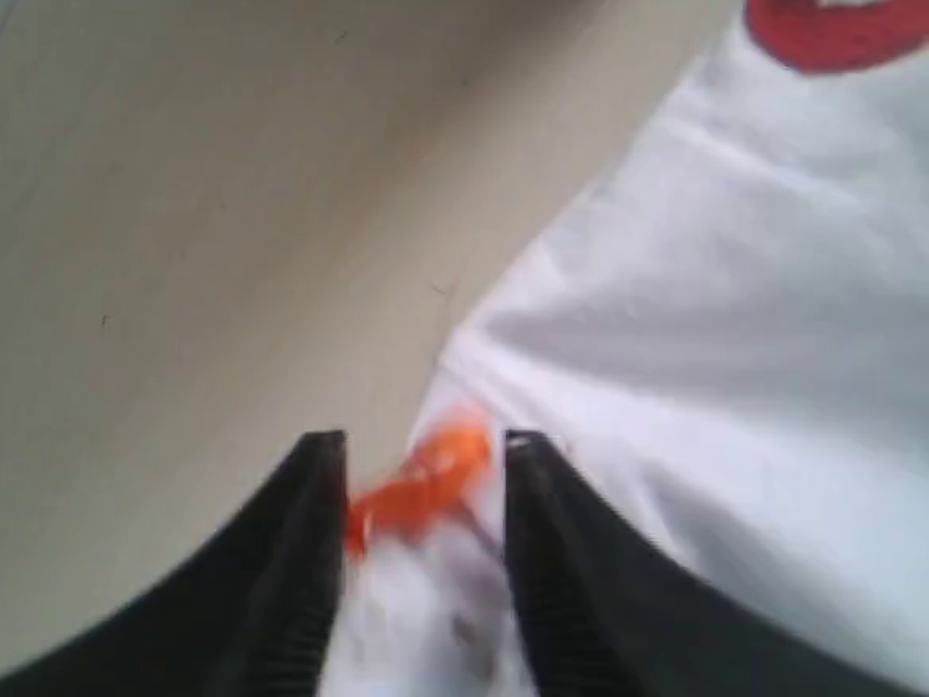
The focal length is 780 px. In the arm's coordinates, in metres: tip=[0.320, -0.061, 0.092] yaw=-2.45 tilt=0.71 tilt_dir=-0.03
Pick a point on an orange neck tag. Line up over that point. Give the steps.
Orange neck tag: at (423, 492)
Where the gripper would land: (653, 426)
Offset right in the picture: about -0.076 m
Offset up in the picture: about -0.026 m
Picture right, in the arm's axes = (cos(yaw), sin(yaw)) = (cos(-2.45), sin(-2.45)) = (-0.770, -0.638)
Picture up, in the arm's axes = (-sin(yaw), cos(yaw)) = (0.638, -0.770)
Move = offset right * picture right + offset up * picture up = -0.076 * (-0.770, -0.638) + (-0.026) * (0.638, -0.770) = (0.042, 0.069) m
New position = tip + move = (0.320, -0.061) + (0.042, 0.069) = (0.362, 0.008) m
Distance to move = sqrt(0.042^2 + 0.069^2) = 0.081 m
Already lined up (within 0.02 m)? 0.081 >= 0.02, so no
